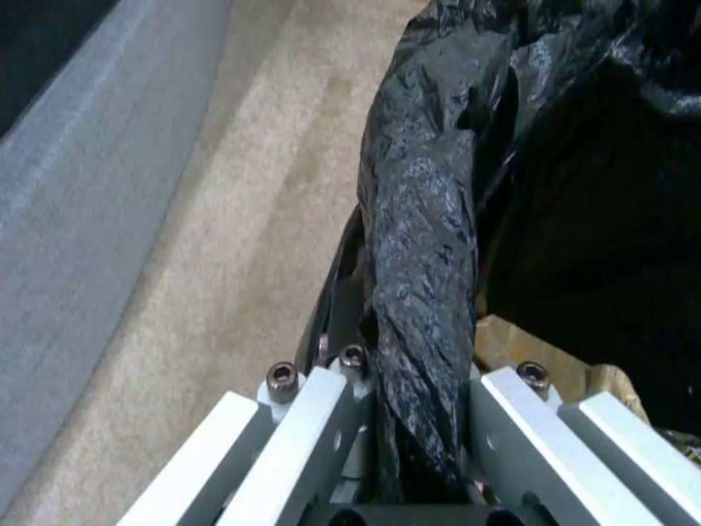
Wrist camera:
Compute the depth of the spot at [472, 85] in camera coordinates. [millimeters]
Approx. 127mm
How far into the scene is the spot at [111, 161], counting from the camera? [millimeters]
Approx. 373mm
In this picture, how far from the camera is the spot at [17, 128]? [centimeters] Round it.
Approx. 30cm
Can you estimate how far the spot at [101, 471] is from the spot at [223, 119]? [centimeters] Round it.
Approx. 40cm
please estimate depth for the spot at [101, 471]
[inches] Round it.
Approx. 15in
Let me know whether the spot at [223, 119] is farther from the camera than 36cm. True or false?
True
